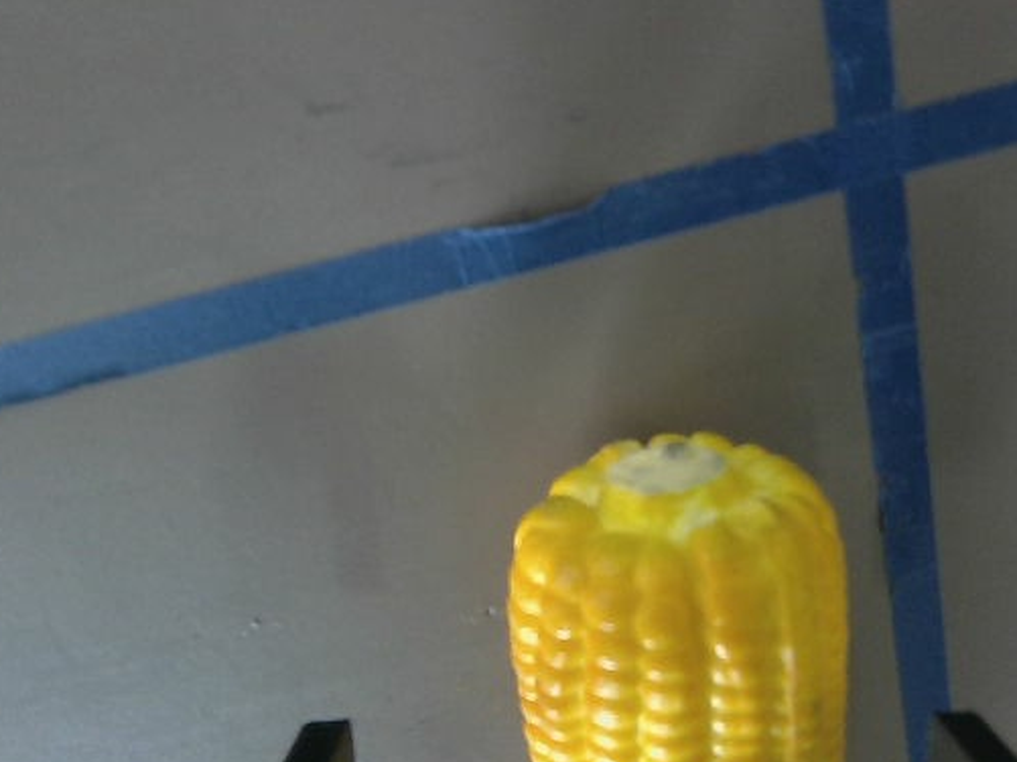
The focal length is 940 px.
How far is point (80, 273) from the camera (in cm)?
14.0
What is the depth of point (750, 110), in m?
0.142
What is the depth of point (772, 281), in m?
0.153
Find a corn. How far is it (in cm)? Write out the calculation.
Location: (679, 592)
Opposite edges: (512, 659), (845, 659)
Span in pixels = 845 − 512 = 333 px
Real span ≈ 4.8 cm
Depth = focal length × real span / span in pixels = 940 × 4.8 / 333 = 13.5 cm
